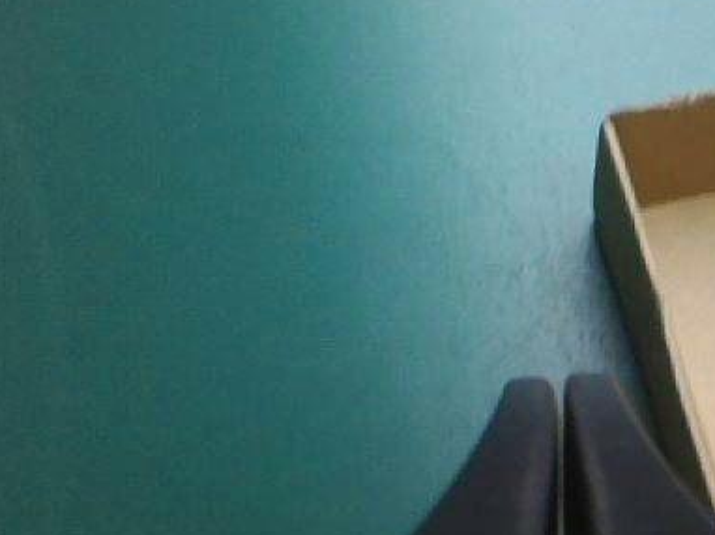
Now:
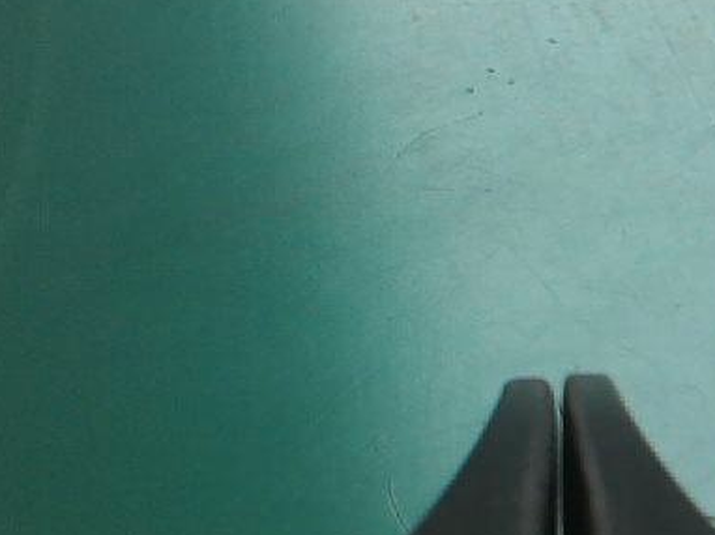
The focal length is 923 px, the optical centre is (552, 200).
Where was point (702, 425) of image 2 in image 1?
out of view
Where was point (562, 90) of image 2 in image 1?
hidden
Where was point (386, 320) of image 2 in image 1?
out of view
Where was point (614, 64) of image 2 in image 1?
hidden
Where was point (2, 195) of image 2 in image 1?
out of view
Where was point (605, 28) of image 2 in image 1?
hidden
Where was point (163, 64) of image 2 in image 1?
[161, 476]
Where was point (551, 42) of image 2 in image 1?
hidden
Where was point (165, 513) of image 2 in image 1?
out of view
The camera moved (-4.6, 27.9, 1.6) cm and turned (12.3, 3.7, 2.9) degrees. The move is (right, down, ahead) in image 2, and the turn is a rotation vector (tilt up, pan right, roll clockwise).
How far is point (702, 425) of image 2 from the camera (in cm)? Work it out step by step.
Match in image 1: out of view, so can't triangulate
Depth ~ 27.9 cm
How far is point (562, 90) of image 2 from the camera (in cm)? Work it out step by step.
Match in image 1: hidden, so can't triangulate
Depth ~ 36.2 cm
